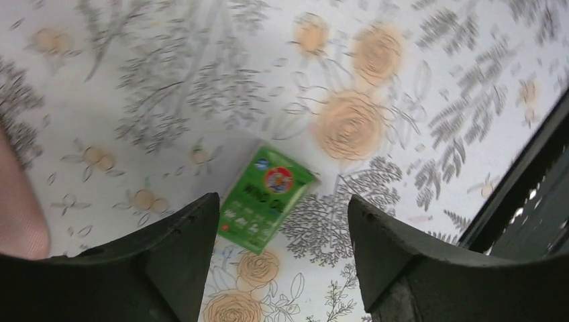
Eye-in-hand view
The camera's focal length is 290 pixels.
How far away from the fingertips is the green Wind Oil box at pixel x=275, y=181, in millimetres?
10
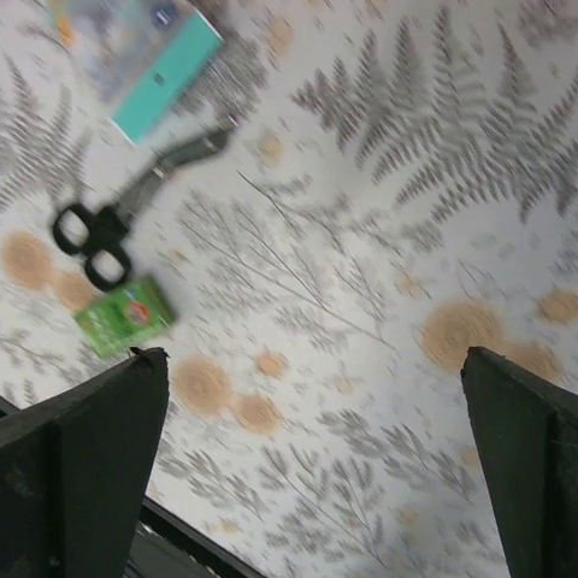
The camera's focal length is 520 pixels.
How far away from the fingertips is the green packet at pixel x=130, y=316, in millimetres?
211
